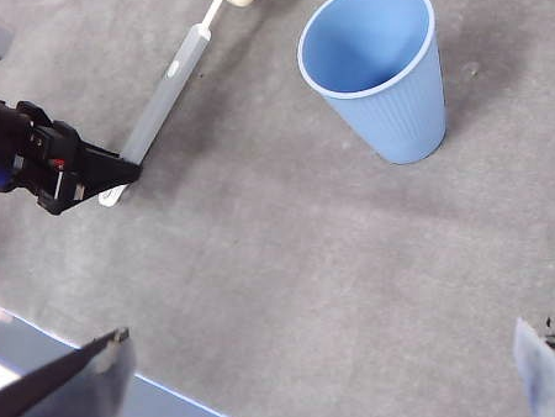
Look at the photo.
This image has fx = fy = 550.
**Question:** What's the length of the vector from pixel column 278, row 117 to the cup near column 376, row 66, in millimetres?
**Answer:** 108 mm or so.

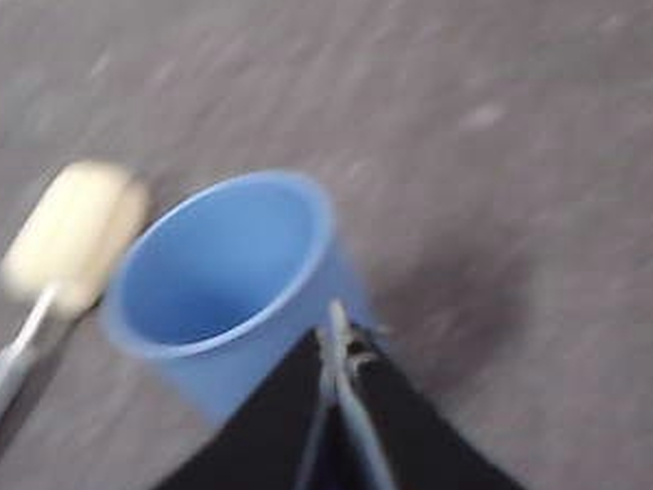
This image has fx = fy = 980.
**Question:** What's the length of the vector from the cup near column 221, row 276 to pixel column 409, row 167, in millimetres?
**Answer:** 154 mm or so.

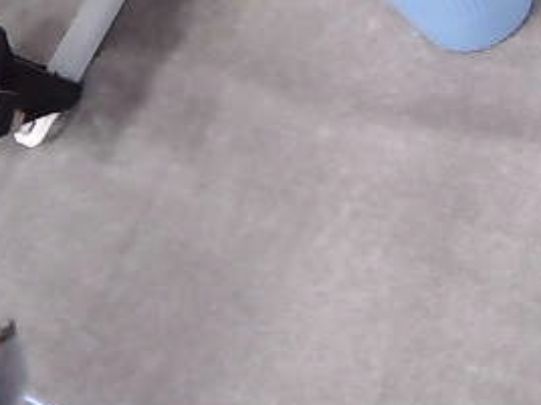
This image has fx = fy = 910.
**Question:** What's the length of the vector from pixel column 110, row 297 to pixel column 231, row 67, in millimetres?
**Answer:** 127 mm or so.

